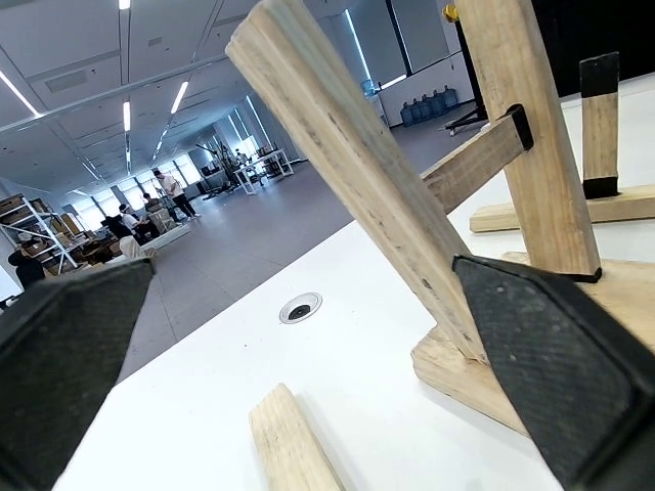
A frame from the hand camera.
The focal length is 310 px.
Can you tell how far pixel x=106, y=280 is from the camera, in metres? roughly 0.073 m
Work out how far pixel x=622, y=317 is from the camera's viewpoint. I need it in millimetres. roughly 194 mm
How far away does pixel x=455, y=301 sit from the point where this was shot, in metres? roughly 0.163 m
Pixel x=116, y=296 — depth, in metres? roughly 0.076 m
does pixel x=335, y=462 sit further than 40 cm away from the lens nope
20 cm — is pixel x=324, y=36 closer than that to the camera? yep
